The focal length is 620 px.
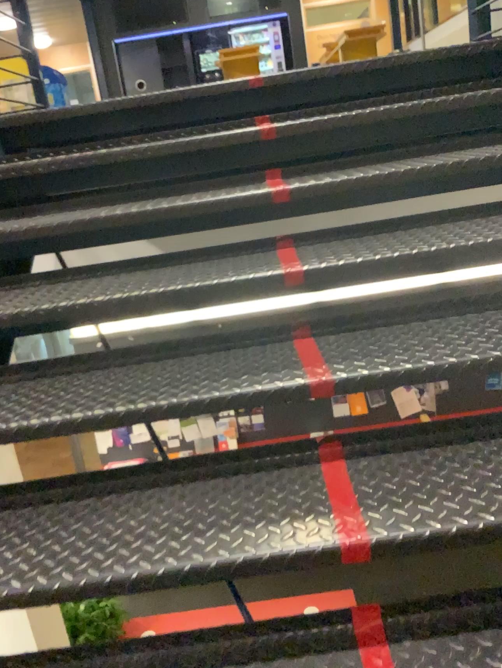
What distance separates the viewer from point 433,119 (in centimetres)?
207

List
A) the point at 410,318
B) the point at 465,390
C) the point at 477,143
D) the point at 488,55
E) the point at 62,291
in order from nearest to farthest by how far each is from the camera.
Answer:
the point at 465,390 < the point at 410,318 < the point at 62,291 < the point at 477,143 < the point at 488,55

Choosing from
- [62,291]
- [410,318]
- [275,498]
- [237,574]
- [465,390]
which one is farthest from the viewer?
[62,291]

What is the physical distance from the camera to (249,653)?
41.6 inches

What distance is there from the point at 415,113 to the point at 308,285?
92 centimetres

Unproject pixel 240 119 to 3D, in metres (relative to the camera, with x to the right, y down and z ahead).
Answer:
(-0.04, -0.76, 2.19)

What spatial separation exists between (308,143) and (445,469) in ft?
4.11

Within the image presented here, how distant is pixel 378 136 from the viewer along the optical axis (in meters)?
2.02

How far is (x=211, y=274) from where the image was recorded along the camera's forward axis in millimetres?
1580

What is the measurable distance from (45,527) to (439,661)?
73 centimetres

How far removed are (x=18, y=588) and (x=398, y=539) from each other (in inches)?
24.6

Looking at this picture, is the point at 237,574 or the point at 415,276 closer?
the point at 237,574

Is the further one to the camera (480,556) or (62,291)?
(62,291)

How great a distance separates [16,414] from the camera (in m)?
1.35

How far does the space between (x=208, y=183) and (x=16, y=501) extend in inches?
44.3

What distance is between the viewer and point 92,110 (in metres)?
2.28

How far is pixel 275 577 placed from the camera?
1.06 meters

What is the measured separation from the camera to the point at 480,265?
1.53 metres

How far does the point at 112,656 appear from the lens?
108cm

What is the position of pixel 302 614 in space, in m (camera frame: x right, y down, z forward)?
(0.09, 0.49, 1.09)

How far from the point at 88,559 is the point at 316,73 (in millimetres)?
1976

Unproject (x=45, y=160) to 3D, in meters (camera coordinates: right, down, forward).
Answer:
(-0.67, -0.57, 2.03)
